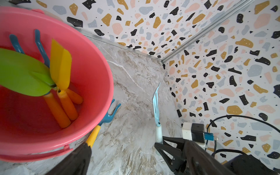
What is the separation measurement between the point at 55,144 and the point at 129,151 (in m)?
0.306

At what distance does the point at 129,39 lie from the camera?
551 mm

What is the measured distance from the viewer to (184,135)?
0.236 metres

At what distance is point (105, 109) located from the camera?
0.191m

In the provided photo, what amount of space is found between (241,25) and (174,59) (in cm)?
39.0

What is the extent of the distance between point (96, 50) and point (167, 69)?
0.717m

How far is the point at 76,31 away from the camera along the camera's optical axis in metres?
0.201

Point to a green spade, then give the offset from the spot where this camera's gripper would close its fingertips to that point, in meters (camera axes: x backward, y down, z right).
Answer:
(23, 72), offset (-0.072, -0.081, -0.197)

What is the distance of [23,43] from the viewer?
18.0 centimetres

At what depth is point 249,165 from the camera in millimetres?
180

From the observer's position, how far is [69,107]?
0.837 ft

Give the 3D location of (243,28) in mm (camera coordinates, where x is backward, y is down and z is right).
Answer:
(-529, -317, 564)

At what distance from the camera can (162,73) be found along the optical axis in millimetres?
747

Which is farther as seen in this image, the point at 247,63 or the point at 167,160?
the point at 247,63

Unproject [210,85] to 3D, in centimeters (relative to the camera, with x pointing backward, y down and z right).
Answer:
(-63.7, -3.6, 46.6)

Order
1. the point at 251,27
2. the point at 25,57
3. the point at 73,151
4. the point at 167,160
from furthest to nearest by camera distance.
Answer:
1. the point at 251,27
2. the point at 167,160
3. the point at 25,57
4. the point at 73,151

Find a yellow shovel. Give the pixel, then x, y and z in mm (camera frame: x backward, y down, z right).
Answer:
(60,65), at (-181, -45, -144)

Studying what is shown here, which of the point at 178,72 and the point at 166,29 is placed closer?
the point at 166,29

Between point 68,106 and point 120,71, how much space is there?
0.899 ft
